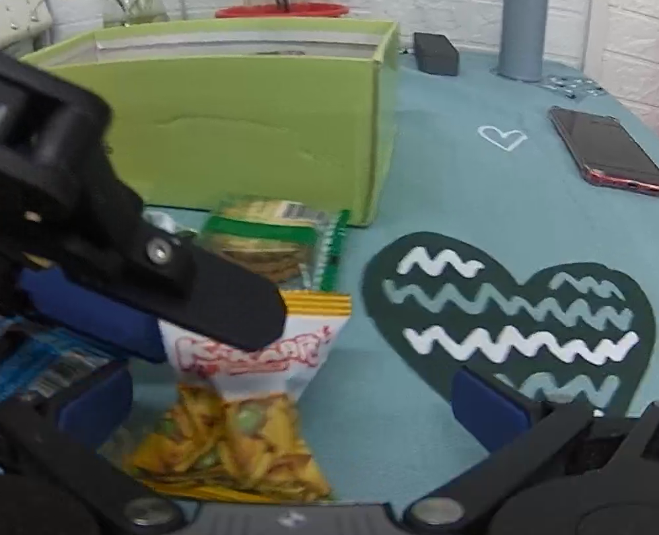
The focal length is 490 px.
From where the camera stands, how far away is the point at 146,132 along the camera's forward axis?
0.255 metres

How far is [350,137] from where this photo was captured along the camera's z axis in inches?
9.31

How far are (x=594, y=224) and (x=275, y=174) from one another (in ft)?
0.644

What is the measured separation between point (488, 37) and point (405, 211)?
1.846 ft

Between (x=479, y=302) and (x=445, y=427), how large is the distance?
2.83 inches

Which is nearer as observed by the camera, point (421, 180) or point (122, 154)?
point (122, 154)

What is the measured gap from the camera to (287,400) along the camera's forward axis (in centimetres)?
13.8

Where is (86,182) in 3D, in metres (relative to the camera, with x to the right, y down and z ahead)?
(-0.038, -0.013, 0.069)

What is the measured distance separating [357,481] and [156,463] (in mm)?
63

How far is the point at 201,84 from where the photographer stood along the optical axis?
234 mm

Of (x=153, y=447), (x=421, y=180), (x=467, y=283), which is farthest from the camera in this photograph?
(x=421, y=180)

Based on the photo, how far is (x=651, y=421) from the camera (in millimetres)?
75

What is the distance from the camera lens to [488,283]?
22.8 centimetres

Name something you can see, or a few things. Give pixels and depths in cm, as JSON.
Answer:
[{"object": "phone", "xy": [607, 146], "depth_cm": 36.1}, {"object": "green box", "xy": [228, 119], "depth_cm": 24.3}, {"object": "round cracker pack", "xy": [268, 239], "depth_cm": 22.3}]

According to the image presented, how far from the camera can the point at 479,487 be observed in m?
0.064

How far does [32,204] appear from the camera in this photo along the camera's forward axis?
65 millimetres

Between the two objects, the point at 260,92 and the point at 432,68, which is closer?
the point at 260,92

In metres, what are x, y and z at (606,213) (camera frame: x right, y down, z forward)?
(0.184, -0.034, 0.288)
